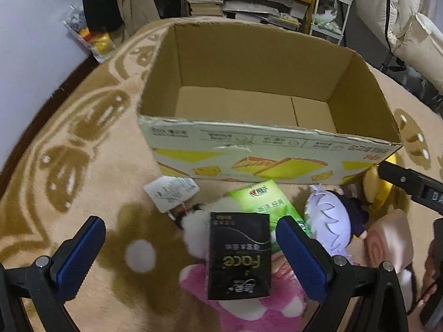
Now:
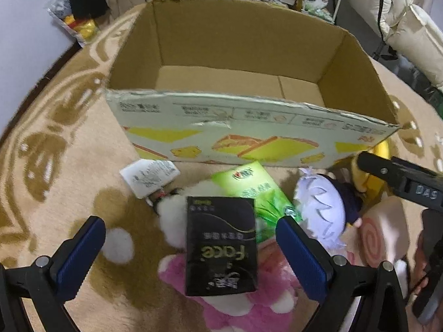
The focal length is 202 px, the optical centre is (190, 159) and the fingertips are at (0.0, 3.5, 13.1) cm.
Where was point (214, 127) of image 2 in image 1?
[234, 150]
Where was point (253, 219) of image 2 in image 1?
[268, 232]
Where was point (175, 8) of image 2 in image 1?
[195, 32]
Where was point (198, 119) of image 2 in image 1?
[221, 143]
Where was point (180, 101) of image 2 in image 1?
[207, 129]
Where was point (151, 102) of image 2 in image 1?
[181, 129]
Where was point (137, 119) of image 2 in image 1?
[166, 142]
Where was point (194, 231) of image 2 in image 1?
[217, 242]
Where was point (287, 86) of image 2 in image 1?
[300, 112]
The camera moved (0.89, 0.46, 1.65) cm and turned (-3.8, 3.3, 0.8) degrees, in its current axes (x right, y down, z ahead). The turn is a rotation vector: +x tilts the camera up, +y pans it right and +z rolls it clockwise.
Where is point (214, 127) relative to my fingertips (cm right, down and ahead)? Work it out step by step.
Same point in image 1: (234, 150)
Lens distortion: small
With the camera's turn undone = (234, 150) rotated by (3.8, -3.3, -0.8) degrees = (222, 136)
Parallax in y = 136 − 127 = 9 px, too small to triangulate
Depth by eye ≈ 13.8 cm
Right of the camera = (x − centre x) × depth ÷ focal length = (214 − 190) × 13.8 ÷ 202 = 1.6 cm
Down from the camera = (y − centre y) × depth ÷ focal length = (127 − 159) × 13.8 ÷ 202 = -2.2 cm
Offset = (right, down, depth) − fingertips = (1.6, -2.2, 13.8) − (0.0, 3.5, 13.1) = (1.6, -5.7, 0.7) cm
Between the fingers? no
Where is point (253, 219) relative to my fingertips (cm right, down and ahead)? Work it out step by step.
Same point in image 1: (268, 232)
Lens distortion: too large to triangulate
Depth by eye ≈ 12.2 cm
Right of the camera ≈ 4.0 cm
Down from the camera ≈ 3.9 cm
Offset = (right, down, depth) − fingertips = (4.0, 3.9, 12.2) − (0.0, 3.5, 13.1) = (4.0, 0.4, -0.9) cm
Between the fingers? maybe
